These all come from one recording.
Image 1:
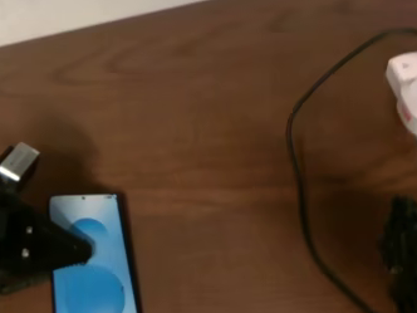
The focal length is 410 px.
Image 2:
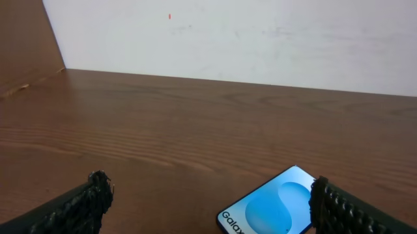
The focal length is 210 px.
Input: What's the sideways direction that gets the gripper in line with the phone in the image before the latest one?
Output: Left
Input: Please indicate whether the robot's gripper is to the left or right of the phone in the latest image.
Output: Left
